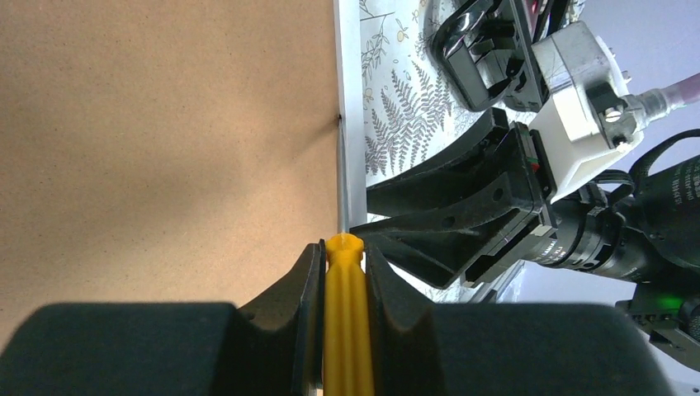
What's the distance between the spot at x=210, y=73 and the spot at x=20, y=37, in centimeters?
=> Close to 6.2 cm.
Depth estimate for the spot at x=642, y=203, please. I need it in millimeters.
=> About 196 mm from the camera.
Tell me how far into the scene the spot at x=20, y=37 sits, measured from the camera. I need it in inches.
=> 4.5 in.
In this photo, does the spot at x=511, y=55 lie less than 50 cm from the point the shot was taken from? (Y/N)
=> Y.
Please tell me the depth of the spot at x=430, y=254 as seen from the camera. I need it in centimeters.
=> It's about 23.0 cm away.
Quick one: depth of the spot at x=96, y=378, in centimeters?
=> 3.0 cm from the camera.
